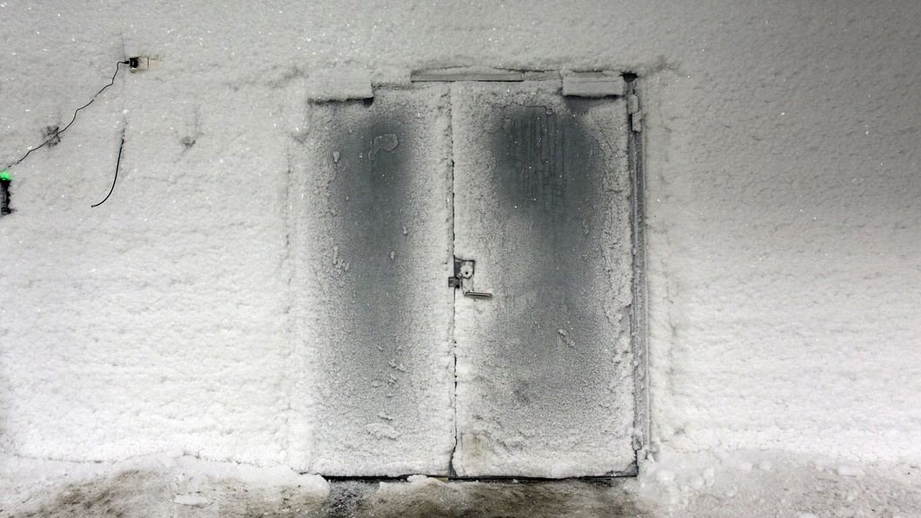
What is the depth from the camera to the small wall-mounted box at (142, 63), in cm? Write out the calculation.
Opposite edges: (127, 64), (160, 60)
Physical span parallel to the image plane ~ 13.2 cm
Apparent span = sqrt((160 - 127)**2 + (64 - 60)**2) = 33 px
Focal length ~ 500 px
Depth = focal length * physical span / apparent span = 500 * 13.2 / 33 = 200.0 cm
